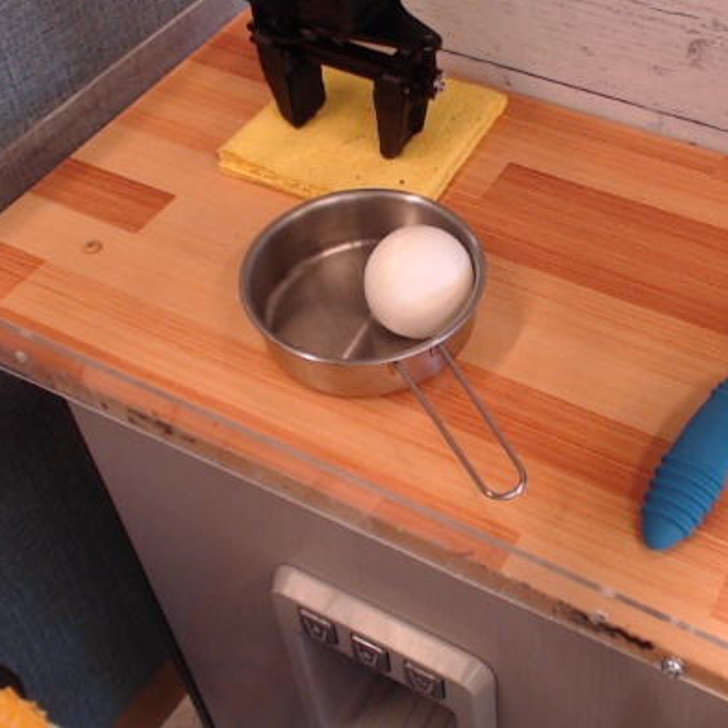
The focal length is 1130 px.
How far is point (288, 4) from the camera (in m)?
0.519
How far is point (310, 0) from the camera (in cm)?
50.2
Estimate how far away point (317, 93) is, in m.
0.572
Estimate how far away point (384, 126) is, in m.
0.530
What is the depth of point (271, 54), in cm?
53.3
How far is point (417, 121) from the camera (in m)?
0.550
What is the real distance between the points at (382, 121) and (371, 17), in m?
0.048
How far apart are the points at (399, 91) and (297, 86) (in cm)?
7.0
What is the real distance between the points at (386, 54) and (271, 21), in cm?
5.9
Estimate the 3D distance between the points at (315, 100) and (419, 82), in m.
0.083
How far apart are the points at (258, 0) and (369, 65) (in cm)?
6.1
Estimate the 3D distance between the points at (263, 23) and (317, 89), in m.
0.049
